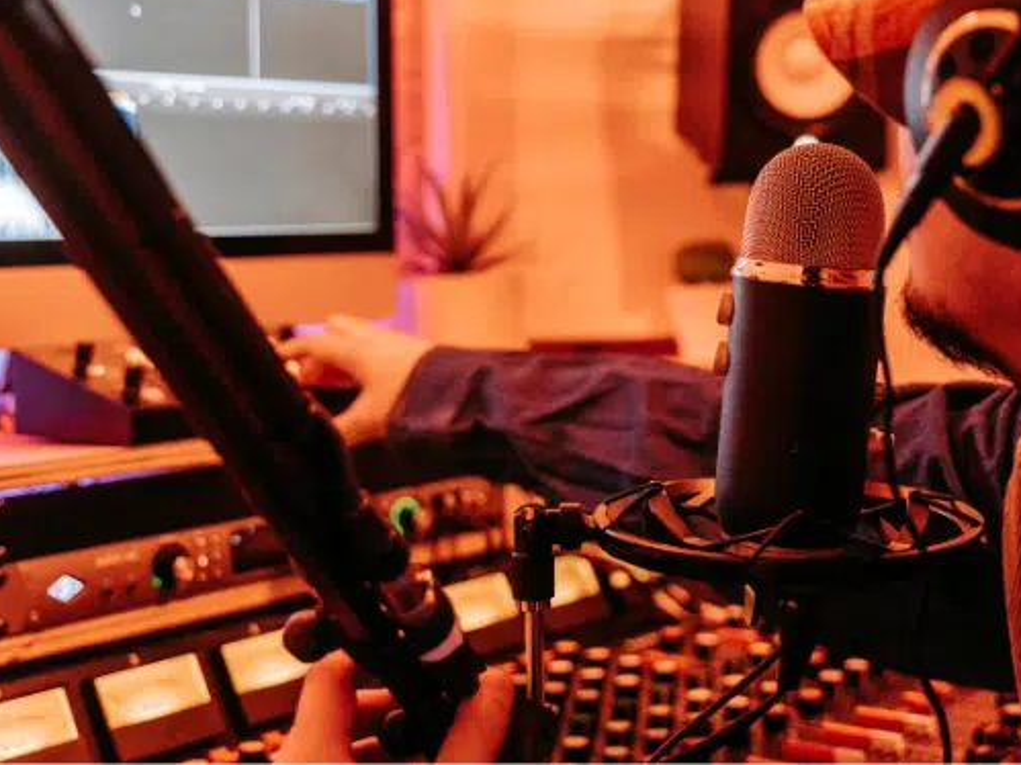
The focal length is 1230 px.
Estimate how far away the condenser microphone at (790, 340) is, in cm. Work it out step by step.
Opposite edges: (828, 142), (792, 540)
Physical span across the view ≈ 19.5 cm
Apparent span = √((828 − 792)² + (540 − 142)²) = 400 px
Distance from the camera = focal length × physical span / apparent span = 1230 × 19.5 / 400 = 60.0 cm
